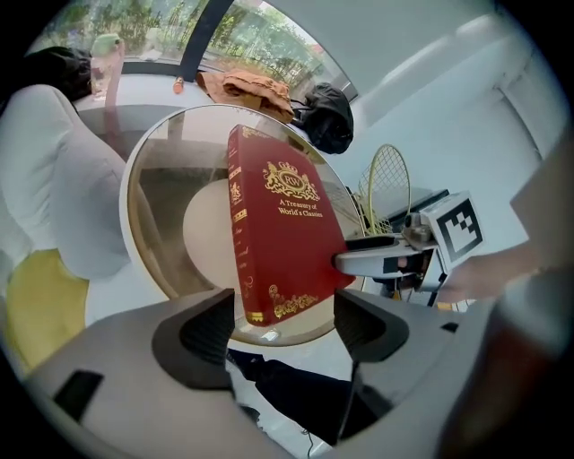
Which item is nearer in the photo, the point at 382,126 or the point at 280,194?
the point at 280,194

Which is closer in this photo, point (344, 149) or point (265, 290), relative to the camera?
point (265, 290)

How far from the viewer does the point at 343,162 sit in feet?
3.241

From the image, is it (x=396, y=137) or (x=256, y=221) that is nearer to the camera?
(x=256, y=221)

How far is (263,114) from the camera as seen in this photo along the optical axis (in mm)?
371

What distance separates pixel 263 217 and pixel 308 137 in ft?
2.545

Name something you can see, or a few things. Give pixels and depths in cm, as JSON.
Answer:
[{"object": "book", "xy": [282, 234], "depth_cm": 14.6}]

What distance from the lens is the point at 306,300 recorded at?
5.10 inches

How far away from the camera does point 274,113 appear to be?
453 mm

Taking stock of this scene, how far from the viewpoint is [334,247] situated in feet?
0.635

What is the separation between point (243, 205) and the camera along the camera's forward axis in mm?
136

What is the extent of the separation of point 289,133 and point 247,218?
46.4cm

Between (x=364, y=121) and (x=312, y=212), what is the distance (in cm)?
94.4

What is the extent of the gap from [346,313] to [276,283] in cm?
6.8

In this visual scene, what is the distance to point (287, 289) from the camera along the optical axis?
0.404 feet

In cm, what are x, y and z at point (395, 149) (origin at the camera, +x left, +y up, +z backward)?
(-57.4, 41.2, -55.3)

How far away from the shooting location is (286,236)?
5.84 inches

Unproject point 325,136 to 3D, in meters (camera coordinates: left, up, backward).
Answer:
(-0.197, 0.480, -0.636)
